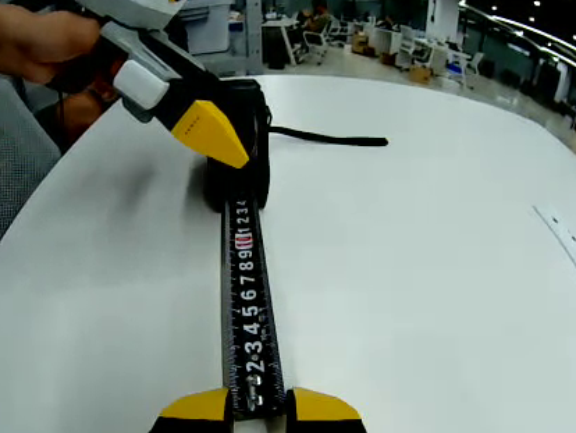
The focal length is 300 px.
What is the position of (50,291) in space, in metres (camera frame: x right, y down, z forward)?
(-0.163, 0.048, 0.150)

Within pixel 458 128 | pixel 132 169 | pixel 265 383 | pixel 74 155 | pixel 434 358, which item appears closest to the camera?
pixel 265 383

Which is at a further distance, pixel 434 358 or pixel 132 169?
pixel 132 169

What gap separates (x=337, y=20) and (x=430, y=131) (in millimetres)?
5303

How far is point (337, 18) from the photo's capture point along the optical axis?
4.42 metres

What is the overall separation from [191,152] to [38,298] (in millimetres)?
206

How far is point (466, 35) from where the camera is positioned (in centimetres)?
376.8

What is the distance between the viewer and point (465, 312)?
0.16 m

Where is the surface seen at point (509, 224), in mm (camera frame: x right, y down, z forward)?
(224, 2, 235)

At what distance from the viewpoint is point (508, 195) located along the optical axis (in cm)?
27.7

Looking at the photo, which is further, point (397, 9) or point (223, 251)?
point (397, 9)

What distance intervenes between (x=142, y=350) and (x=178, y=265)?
0.06 meters

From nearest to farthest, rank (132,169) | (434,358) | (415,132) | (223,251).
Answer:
(434,358) < (223,251) < (132,169) < (415,132)

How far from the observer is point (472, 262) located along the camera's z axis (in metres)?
0.19

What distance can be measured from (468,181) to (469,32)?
221.18 inches

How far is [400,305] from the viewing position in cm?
16.4

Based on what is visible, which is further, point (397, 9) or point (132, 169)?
point (397, 9)

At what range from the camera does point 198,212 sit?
22.0cm

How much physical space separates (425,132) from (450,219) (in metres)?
0.20

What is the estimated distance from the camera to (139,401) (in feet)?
0.36

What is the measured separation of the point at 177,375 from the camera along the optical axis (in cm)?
12.4

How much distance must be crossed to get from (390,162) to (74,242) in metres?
0.31

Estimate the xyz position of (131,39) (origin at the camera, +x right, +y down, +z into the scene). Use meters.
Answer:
(-0.097, -0.118, 0.146)
